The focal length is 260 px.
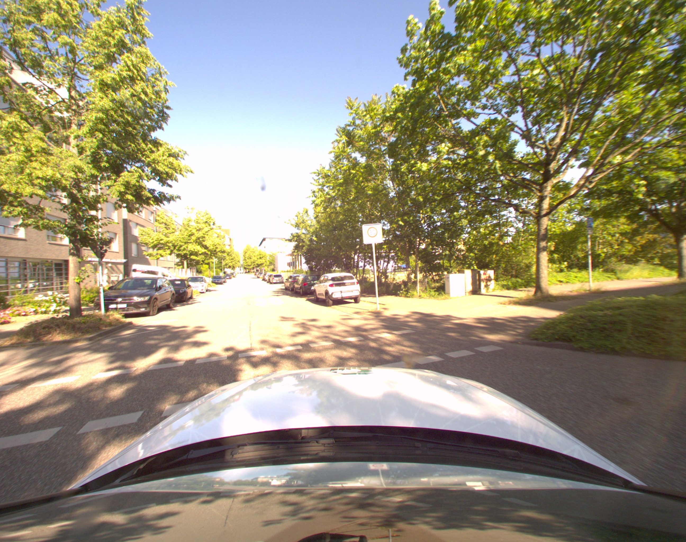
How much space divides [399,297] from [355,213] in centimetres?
673

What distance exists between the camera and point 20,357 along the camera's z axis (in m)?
5.23

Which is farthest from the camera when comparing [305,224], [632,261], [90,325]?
[305,224]

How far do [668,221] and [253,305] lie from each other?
23246mm

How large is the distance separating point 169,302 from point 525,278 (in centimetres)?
1776

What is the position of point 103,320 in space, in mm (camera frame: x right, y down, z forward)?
(-7399, 1534, 7773)

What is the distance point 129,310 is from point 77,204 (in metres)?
4.30

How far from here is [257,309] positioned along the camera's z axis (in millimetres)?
11638

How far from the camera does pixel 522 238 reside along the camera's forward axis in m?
14.6

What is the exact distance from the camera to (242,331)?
7.09 meters

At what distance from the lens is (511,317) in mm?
7053

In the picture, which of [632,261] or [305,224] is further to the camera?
[305,224]

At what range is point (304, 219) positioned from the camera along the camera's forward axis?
31097mm

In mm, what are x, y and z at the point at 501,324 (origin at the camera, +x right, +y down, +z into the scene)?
(3863, 1367, 6433)

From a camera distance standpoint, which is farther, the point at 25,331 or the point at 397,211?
the point at 397,211

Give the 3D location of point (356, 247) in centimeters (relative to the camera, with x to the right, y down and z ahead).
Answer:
(67, -172, 2011)

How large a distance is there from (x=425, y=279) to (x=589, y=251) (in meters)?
14.3

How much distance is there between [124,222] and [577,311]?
141 ft

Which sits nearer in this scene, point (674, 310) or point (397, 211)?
point (674, 310)

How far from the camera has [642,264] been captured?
19.7 meters

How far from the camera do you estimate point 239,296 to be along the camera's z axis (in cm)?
1922

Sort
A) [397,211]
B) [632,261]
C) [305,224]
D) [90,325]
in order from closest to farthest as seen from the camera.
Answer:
[90,325]
[397,211]
[632,261]
[305,224]

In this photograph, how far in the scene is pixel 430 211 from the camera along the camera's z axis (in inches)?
489
